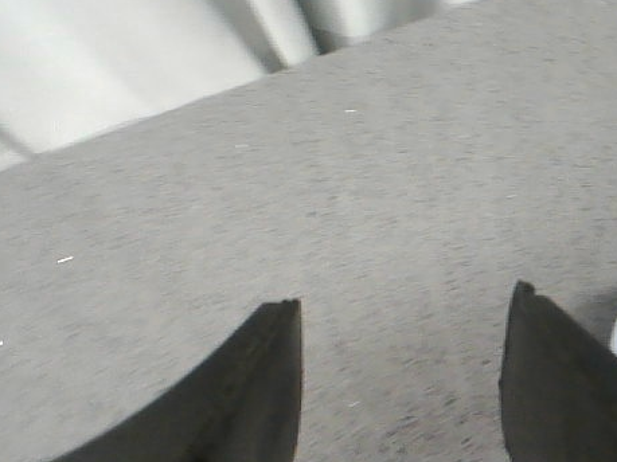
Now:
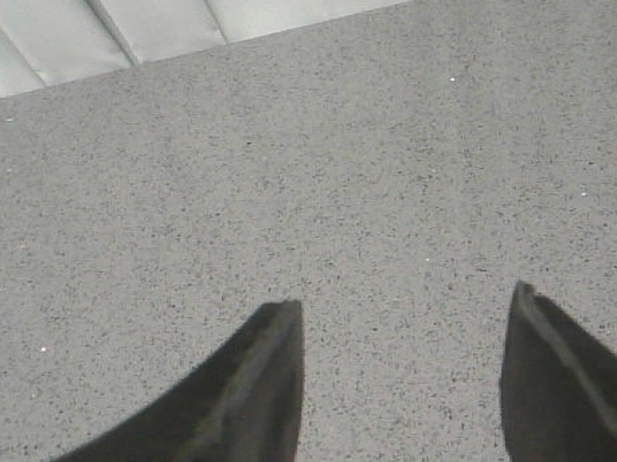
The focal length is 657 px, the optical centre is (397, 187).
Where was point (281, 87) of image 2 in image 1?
[102, 238]
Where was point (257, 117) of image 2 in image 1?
[75, 291]
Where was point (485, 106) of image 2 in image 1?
[355, 264]
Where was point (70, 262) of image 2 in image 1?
out of view
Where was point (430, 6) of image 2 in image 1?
[281, 89]
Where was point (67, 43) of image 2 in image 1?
out of view
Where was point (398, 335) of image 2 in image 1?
out of view
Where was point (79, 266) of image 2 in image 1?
out of view
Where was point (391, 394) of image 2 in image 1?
out of view
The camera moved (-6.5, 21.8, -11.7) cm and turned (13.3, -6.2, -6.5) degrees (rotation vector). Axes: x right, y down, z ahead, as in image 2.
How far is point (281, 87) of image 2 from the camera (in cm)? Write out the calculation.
In image 1: (102, 238)
Lens distortion: small
Without the rotation = (102, 238) rotated by (-13.3, 6.2, 6.5) degrees = (162, 361)
Shift in y = 361 - 87 = 274 px
Pixels from centre = 361 - 187 = 174 px
Depth = (focal length · move down - pixels from centre · move ahead) / shift = (657 · 21.8 - 174 · (-11.7)) / 274 = (14322.6 - (-2035.8)) / 274 = 16358.4 / 274 = 59.7 cm
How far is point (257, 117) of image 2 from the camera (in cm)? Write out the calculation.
In image 1: (75, 291)
Lens distortion: small
Without the rotation = (75, 291) rotated by (-13.3, 6.2, 6.5) degrees = (125, 412)
Shift in y = 412 - 117 = 295 px
Pixels from centre = 412 - 187 = 225 px
Depth = (focal length · move down - pixels from centre · move ahead) / shift = (657 · 21.8 - 225 · (-11.7)) / 295 = (14322.6 - (-2632.5)) / 295 = 16955.1 / 295 = 57.5 cm
